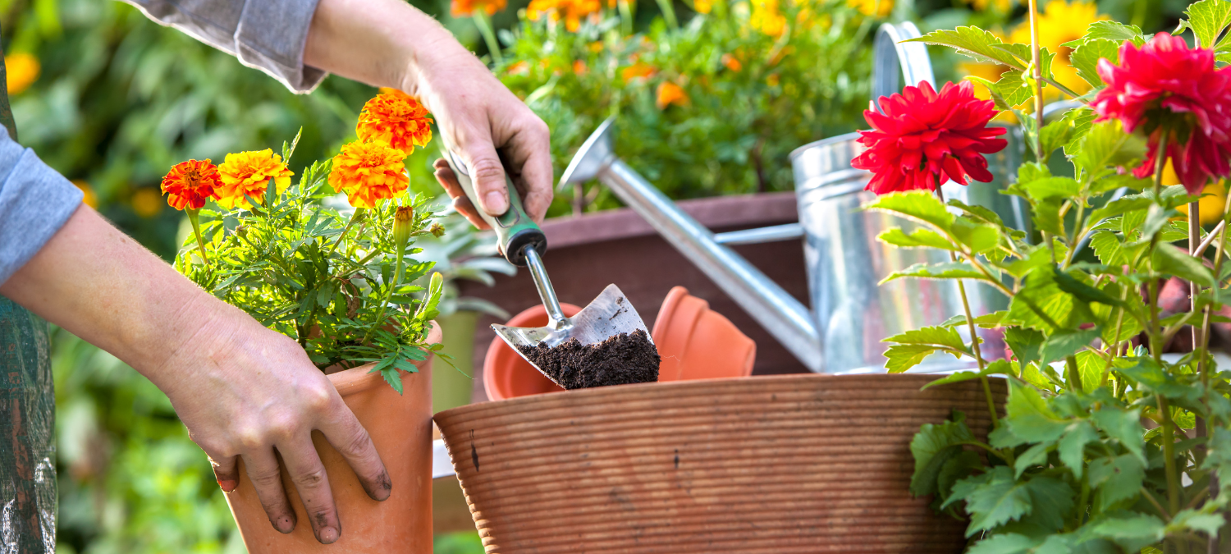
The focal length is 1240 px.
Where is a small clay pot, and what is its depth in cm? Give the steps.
Pixel: (514, 364)
Edge pixels: (496, 399), (560, 303)
Size in the image = √((560 − 496)² + (399 − 303)²) = 115 px
Real size ≈ 8.8 cm
Depth = focal length × real size ÷ size in the image = 1240 × 8.8 ÷ 115 = 94.9 cm
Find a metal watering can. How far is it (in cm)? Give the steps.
Pixel: (830, 240)
Edge pixels: (560, 185), (1026, 229)
Size in the image = √((1026 − 560)² + (229 − 185)²) = 468 px
Real size ≈ 41.4 cm
Depth = focal length × real size ÷ size in the image = 1240 × 41.4 ÷ 468 = 109.7 cm
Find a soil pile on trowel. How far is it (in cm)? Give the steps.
Pixel: (597, 361)
Edge pixels: (522, 354), (660, 359)
Size in the image = √((660 − 522)² + (359 − 354)²) = 138 px
Real size ≈ 9.3 cm
Depth = focal length × real size ÷ size in the image = 1240 × 9.3 ÷ 138 = 83.6 cm
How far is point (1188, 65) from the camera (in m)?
0.60
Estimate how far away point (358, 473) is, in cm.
73.6
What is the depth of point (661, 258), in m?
1.25
